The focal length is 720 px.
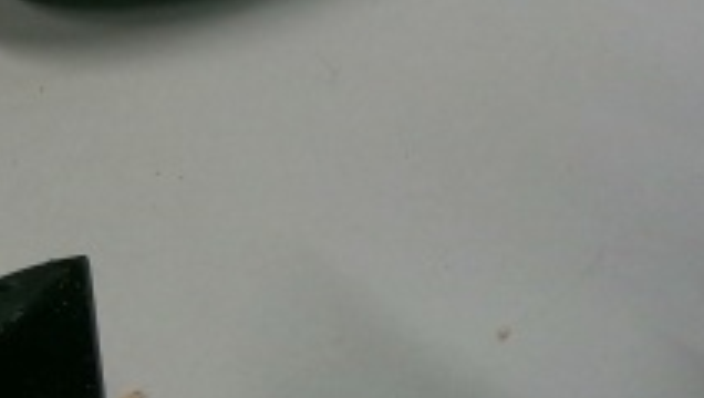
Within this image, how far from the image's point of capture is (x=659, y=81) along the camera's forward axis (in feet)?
0.487

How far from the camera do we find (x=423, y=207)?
0.474 feet

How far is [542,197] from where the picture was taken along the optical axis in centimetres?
13.9

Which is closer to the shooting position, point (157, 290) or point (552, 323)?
point (552, 323)

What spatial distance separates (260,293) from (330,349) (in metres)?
0.020

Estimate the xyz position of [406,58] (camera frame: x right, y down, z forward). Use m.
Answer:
(0.013, -0.033, 0.171)

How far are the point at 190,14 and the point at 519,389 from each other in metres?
0.139

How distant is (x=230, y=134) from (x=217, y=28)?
1.60 inches

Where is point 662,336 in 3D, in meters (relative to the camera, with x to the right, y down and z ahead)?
(0.051, 0.023, 0.117)

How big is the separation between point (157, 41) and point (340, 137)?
0.069 meters

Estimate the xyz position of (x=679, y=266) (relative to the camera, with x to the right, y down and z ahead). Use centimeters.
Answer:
(5.7, 1.2, 12.3)

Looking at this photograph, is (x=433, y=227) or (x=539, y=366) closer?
(x=539, y=366)

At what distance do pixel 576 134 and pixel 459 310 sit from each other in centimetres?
4.6

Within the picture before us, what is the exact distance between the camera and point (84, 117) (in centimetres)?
18.7

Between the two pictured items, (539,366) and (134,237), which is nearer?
(539,366)

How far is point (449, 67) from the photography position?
16.6cm

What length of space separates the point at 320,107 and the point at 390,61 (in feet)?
0.067

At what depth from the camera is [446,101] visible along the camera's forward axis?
16.0cm

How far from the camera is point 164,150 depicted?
17.3 centimetres

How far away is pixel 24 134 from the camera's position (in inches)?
7.43

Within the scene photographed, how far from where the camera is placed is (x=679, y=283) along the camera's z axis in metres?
0.121
